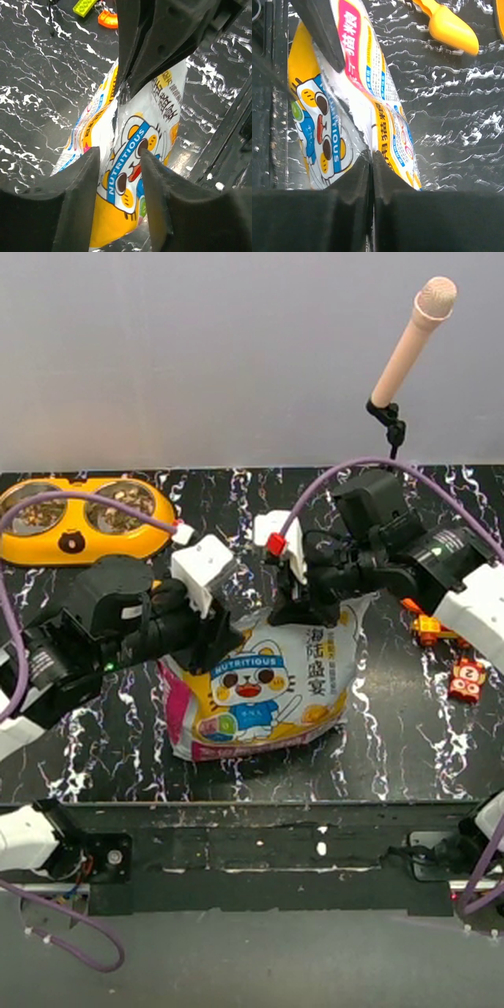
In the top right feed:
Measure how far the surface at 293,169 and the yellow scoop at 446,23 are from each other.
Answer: about 0.407 meters
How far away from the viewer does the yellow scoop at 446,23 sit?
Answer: about 0.391 meters
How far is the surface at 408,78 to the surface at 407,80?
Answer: about 0.005 meters
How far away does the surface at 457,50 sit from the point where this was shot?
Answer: about 0.445 meters
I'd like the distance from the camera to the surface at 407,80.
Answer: about 0.430 meters
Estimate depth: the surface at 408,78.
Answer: about 0.431 meters
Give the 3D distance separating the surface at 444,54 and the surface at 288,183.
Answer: about 0.413 meters
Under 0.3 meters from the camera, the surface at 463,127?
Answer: no
